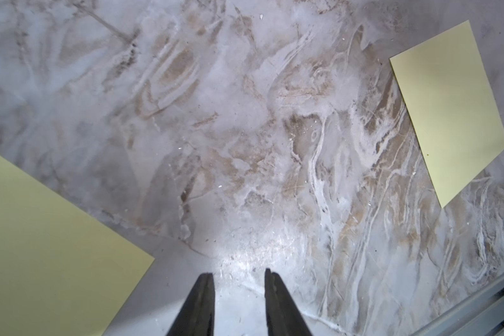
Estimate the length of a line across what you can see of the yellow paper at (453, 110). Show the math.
Real span ≈ 14.4 cm
Opposite edges: (429, 39), (475, 175)
Apparent span = √((475 − 429)² + (175 − 39)²) = 144 px
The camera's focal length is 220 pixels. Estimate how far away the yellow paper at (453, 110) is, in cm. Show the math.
Distance from the camera = focal length × real span / apparent span = 220 × 14.4 / 144 = 22.0 cm
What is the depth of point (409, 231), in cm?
19.5
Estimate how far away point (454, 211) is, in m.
0.217
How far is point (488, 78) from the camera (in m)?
0.250
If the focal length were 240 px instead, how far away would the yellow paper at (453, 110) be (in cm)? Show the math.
Distance from the camera = focal length × real span / apparent span = 240 × 14.4 / 144 = 24.0 cm
